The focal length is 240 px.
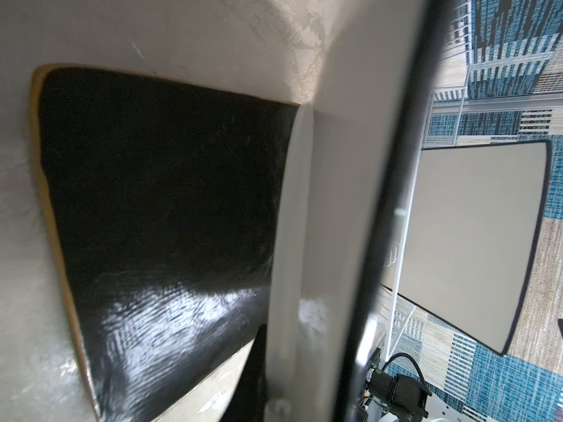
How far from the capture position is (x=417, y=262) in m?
0.351

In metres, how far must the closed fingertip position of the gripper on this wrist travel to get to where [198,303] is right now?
0.113

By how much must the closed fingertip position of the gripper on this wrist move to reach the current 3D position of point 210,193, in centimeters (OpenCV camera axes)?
(-5.4, -6.0, 8.0)

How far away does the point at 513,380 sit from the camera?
707mm

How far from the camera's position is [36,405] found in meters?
0.131

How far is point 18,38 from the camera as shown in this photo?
10.3 cm

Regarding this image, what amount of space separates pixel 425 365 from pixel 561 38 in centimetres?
94.0

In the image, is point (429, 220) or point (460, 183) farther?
point (429, 220)

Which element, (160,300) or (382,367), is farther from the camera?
(160,300)

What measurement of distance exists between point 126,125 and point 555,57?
79.4 cm

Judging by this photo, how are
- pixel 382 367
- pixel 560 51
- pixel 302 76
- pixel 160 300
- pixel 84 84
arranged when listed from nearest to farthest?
pixel 382 367
pixel 84 84
pixel 160 300
pixel 302 76
pixel 560 51

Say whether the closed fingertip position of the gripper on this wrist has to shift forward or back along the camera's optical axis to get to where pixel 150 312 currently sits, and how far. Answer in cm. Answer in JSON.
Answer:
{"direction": "forward", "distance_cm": 6.4}

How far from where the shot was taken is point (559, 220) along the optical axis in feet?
2.062

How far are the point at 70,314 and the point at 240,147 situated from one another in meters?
0.139

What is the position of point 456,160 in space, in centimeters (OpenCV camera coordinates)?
(23.1, -6.2, 30.3)

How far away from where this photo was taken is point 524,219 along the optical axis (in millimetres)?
234

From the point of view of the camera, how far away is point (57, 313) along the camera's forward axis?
13.1 cm

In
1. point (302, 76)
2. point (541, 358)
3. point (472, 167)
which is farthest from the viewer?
point (541, 358)

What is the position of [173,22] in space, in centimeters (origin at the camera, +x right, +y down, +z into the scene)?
(-6.8, -11.2, 14.8)

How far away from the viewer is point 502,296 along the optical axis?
246 mm

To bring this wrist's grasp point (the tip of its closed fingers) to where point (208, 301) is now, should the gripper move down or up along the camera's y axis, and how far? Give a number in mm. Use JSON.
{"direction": "down", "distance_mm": 19}

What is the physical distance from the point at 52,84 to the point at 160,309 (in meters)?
0.130

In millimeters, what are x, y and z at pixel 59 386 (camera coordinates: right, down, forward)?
(-123, 92, 138)

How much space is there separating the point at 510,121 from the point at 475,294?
27.88 inches

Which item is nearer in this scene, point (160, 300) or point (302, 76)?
point (160, 300)

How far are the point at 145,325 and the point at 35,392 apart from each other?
53 mm

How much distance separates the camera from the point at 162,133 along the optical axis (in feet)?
0.466
